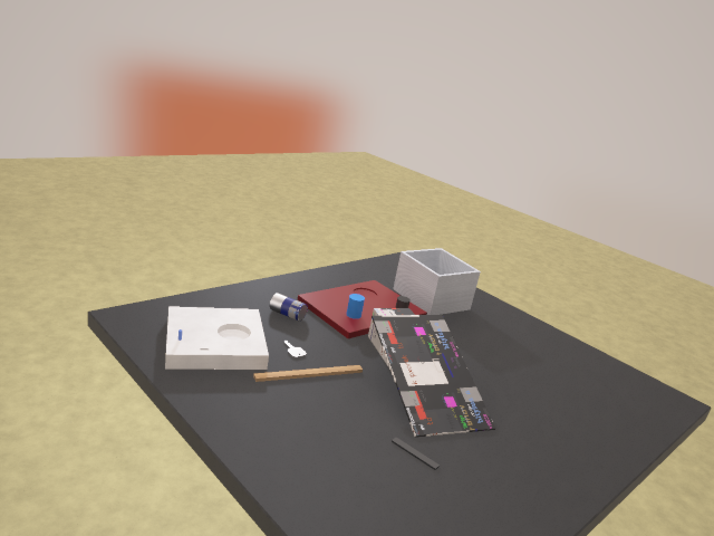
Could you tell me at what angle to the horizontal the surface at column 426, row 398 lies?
19 deg

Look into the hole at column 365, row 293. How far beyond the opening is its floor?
0.4 cm

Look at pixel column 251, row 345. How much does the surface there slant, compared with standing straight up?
90 deg

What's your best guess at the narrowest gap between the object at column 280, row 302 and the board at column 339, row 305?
2.4 cm

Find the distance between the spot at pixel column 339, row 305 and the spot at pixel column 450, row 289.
22.7 cm

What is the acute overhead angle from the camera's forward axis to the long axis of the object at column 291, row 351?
40 deg

